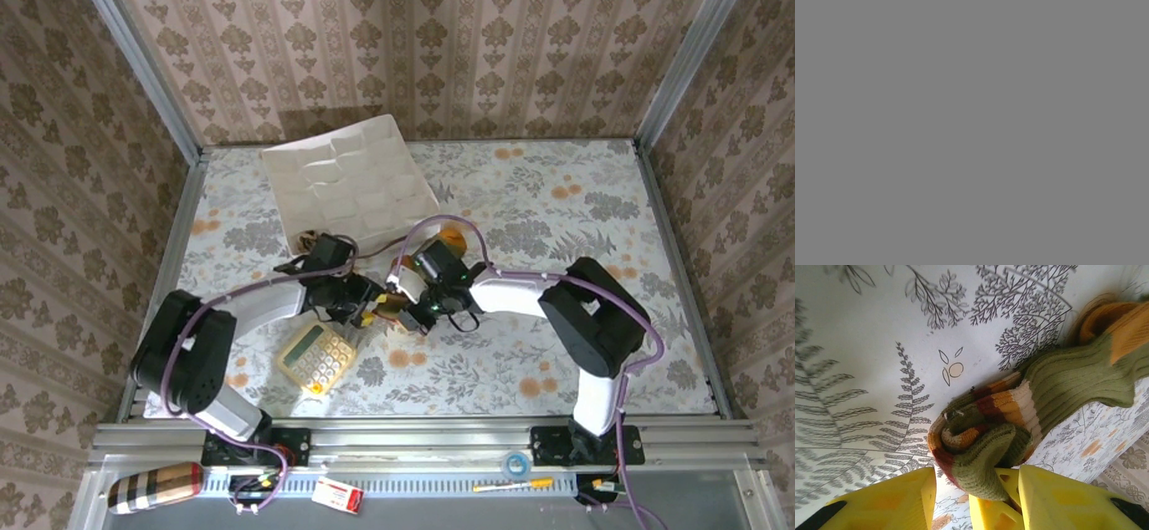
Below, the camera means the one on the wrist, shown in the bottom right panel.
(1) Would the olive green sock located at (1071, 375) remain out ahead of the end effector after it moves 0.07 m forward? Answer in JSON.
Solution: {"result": false}
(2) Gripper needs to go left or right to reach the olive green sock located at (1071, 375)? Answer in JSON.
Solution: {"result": "right"}
